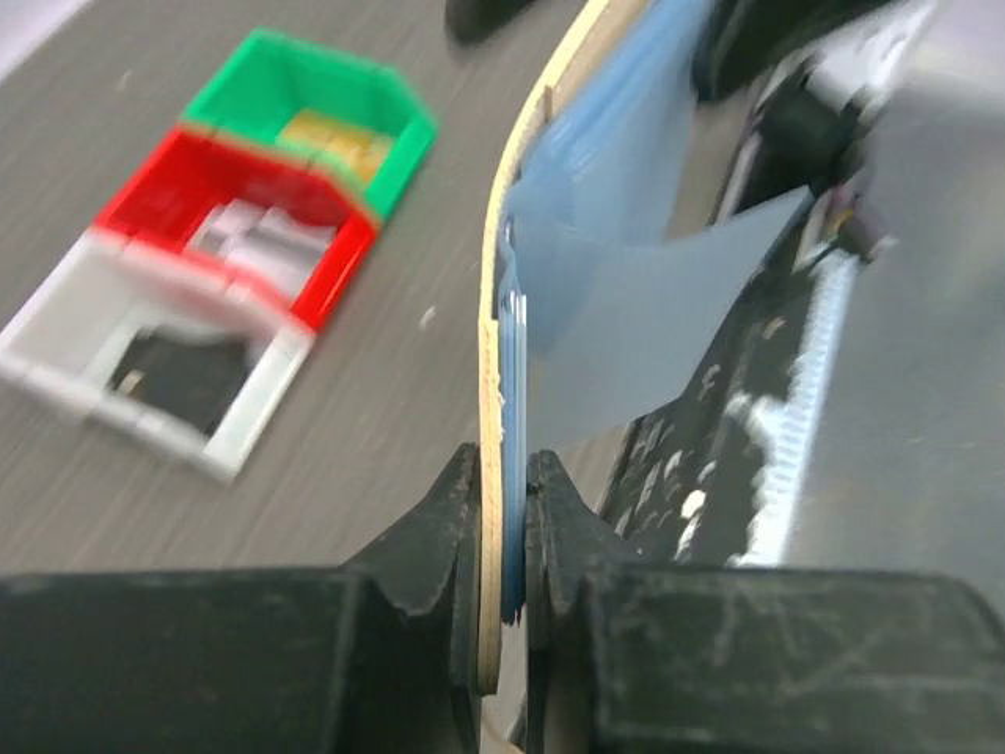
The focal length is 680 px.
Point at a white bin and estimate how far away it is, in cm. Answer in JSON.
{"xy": [113, 294], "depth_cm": 53.8}
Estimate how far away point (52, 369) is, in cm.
50.3
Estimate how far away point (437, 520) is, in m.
0.100
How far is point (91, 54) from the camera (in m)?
0.693
